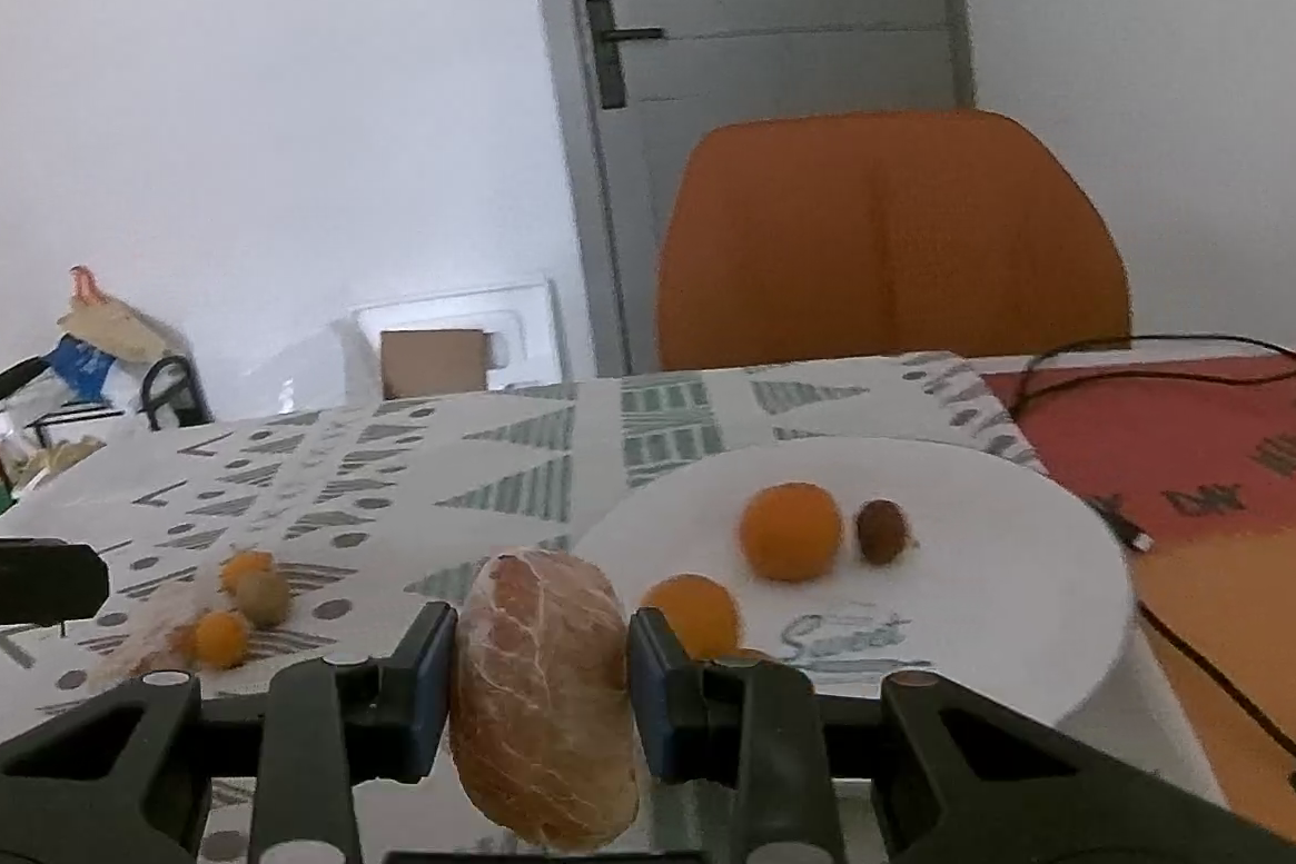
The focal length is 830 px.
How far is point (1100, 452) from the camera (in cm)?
38.7
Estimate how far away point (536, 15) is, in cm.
157.1
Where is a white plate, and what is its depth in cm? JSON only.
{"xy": [1009, 595], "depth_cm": 27.1}
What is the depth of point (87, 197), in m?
1.834
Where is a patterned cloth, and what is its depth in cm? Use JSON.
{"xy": [378, 510], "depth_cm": 43.9}
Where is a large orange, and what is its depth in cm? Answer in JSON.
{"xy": [792, 525], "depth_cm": 31.4}
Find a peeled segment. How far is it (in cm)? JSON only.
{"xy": [538, 691], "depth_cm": 11.4}
